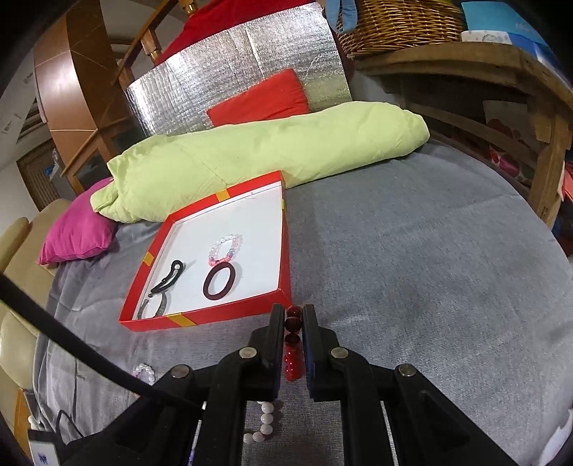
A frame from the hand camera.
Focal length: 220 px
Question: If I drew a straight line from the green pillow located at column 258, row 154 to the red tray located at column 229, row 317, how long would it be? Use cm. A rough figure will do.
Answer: Around 30cm.

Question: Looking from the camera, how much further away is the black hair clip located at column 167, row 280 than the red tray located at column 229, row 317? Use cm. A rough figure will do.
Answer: Around 9cm.

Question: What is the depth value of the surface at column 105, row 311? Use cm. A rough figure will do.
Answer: Around 32cm.

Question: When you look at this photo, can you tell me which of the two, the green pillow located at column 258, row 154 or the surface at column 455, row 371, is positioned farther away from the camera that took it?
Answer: The green pillow located at column 258, row 154.

